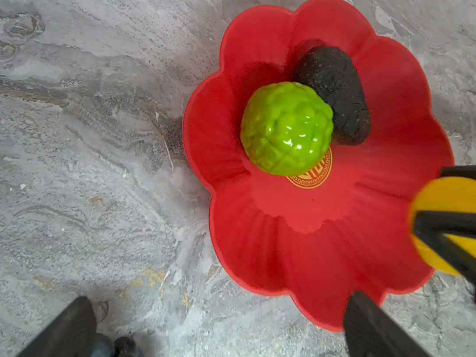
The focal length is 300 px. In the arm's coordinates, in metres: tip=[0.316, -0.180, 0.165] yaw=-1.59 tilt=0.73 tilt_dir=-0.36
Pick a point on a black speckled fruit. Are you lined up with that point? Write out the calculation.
Black speckled fruit: at (325, 70)
Going straight down, the gripper lands at: (161, 253)
Gap right in the picture ≈ 0.125 m
Gap up in the picture ≈ 0.136 m
Picture right, in the arm's axes = (cos(yaw), sin(yaw)) = (cos(-1.59), sin(-1.59)) = (-0.019, -1.000)
Picture up, in the arm's axes = (-sin(yaw), cos(yaw)) = (1.000, -0.019)
Move = gap right * picture right + gap up * picture up = 0.125 * (-0.019, -1.000) + 0.136 * (1.000, -0.019) = (0.134, -0.128) m
New position = tip + move = (0.316, -0.180) + (0.134, -0.128) = (0.450, -0.308) m
Distance to move = sqrt(0.134^2 + (-0.128)^2) = 0.185 m
Lined up (within 0.02 m)? 0.185 >= 0.02, so no
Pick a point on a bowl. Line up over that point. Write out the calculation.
Bowl: at (311, 235)
Going straight down, the gripper lands at: (161, 253)
Gap right in the picture ≈ 0.137 m
Gap up in the picture ≈ 0.009 m
Picture right, in the arm's axes = (cos(yaw), sin(yaw)) = (cos(-1.59), sin(-1.59)) = (-0.019, -1.000)
Picture up, in the arm's axes = (-sin(yaw), cos(yaw)) = (1.000, -0.019)
Move = gap right * picture right + gap up * picture up = 0.137 * (-0.019, -1.000) + 0.009 * (1.000, -0.019) = (0.006, -0.137) m
New position = tip + move = (0.316, -0.180) + (0.006, -0.137) = (0.322, -0.317) m
Distance to move = sqrt(0.006^2 + (-0.137)^2) = 0.137 m
Lined up before moving (within 0.02 m)? 0.137 >= 0.02, so no
